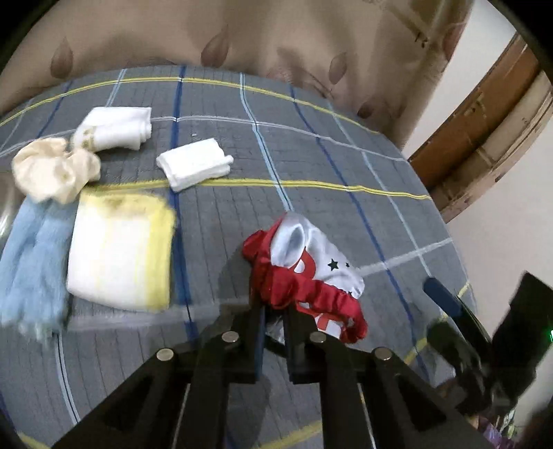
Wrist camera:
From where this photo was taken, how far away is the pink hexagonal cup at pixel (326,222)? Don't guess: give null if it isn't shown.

null

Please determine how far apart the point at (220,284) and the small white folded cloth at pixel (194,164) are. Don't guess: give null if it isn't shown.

About 106mm.

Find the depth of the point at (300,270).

About 121mm.

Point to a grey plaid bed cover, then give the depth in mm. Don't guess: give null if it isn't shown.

(345,155), 314mm

